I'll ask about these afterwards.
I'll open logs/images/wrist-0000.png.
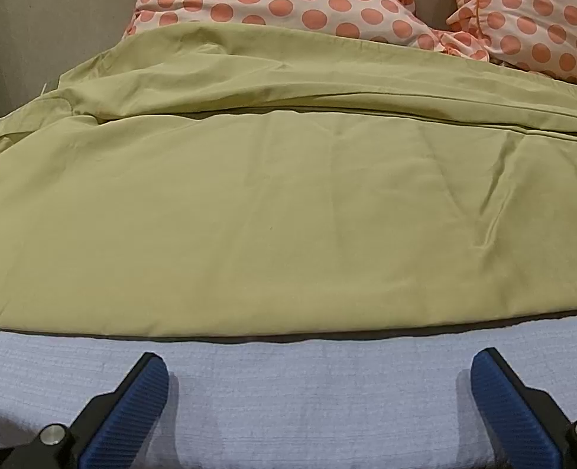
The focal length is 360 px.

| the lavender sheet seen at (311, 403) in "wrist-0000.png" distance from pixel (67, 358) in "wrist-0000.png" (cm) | 9.9 |
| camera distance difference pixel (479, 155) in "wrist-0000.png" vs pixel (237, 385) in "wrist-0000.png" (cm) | 9.5 |
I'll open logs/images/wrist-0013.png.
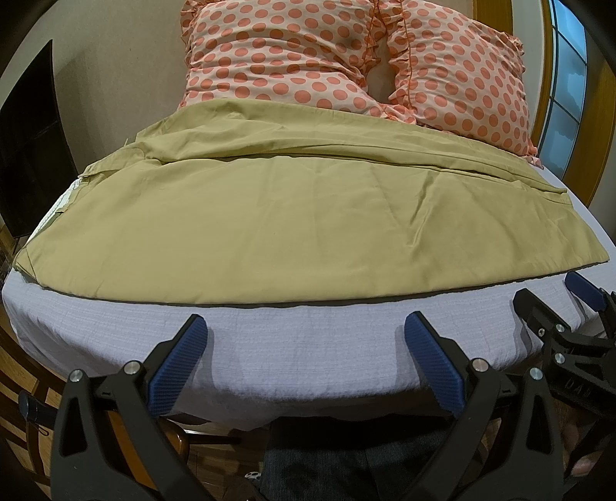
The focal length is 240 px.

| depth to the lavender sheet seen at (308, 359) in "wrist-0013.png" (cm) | 10.4 |
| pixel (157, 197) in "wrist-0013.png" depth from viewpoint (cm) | 19.3 |
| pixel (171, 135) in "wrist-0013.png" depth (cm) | 27.5 |
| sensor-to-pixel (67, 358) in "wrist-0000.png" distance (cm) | 12.1 |
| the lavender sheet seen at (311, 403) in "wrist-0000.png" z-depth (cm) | 10.5 |
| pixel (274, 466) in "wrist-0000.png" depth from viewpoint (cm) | 9.2 |
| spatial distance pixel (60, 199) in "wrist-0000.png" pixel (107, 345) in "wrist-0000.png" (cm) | 11.5 |
